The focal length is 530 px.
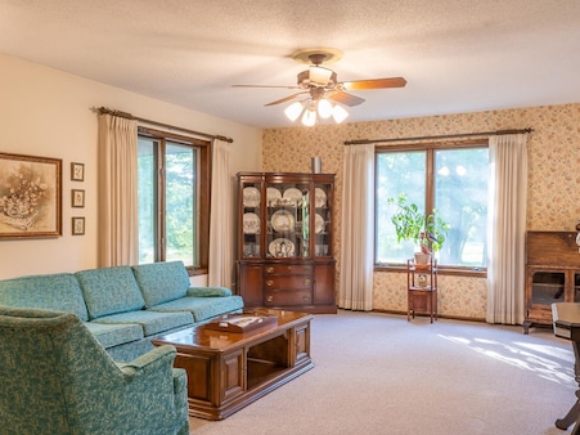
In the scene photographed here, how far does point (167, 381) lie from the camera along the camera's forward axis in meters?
2.80

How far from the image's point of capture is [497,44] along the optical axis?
14.0ft

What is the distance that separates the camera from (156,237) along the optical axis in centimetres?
630

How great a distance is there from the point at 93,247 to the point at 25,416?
10.2ft

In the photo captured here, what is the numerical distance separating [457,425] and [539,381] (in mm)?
1358

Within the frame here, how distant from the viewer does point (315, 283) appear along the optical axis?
7.38 m

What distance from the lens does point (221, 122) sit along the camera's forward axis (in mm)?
7323

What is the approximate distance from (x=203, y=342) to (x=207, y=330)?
0.40m

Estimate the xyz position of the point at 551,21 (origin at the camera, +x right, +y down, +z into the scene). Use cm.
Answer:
(178, -134, 378)

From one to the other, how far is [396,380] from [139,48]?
11.2 ft

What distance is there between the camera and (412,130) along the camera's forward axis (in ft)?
24.2

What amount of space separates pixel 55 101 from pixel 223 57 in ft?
5.39

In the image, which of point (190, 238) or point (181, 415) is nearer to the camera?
point (181, 415)

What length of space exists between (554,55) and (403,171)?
3.10m

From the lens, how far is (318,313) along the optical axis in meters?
7.33

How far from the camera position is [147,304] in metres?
5.12

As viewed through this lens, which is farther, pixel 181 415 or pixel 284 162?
pixel 284 162

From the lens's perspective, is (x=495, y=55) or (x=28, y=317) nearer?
(x=28, y=317)

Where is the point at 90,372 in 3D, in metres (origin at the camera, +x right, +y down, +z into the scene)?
(-0.87, 0.68, 2.27)

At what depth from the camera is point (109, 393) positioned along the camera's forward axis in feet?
7.83

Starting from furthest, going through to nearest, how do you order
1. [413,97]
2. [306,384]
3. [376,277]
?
[376,277]
[413,97]
[306,384]

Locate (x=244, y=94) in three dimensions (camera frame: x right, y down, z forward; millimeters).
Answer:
(-501, -1352, 5921)

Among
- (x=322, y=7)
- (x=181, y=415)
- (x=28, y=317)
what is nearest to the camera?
(x=28, y=317)
